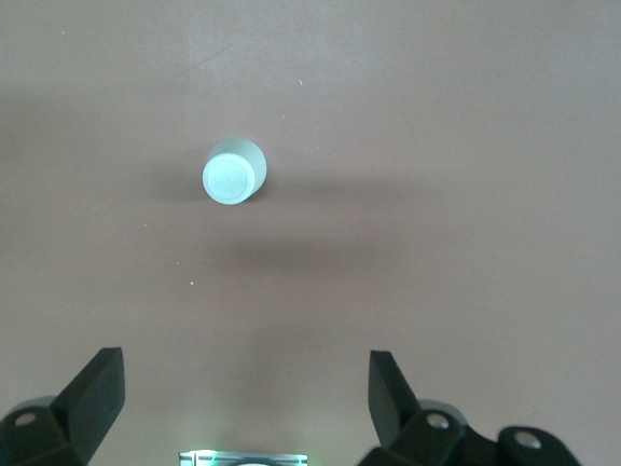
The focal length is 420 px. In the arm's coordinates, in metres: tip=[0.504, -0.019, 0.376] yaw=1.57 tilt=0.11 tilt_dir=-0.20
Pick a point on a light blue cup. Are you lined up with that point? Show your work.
Light blue cup: at (234, 175)
Where the gripper would land: (273, 189)
Error right in the image ≈ -0.039 m
Error up in the image ≈ 0.031 m
Image right, in the arm's axes = (cos(yaw), sin(yaw)) = (cos(1.57), sin(1.57)) = (0.001, 1.000)
Image up, in the arm's axes = (-sin(yaw), cos(yaw)) = (-1.000, 0.001)
Move = error right * image right + error up * image up = -0.039 * (0.001, 1.000) + 0.031 * (-1.000, 0.001) = (-0.031, -0.039) m
New position = tip + move = (0.504, -0.019) + (-0.031, -0.039) = (0.473, -0.058) m
Length of the move = sqrt((-0.031)^2 + (-0.039)^2) = 0.050 m
Lined up (within 0.02 m)? 0.050 >= 0.02, so no
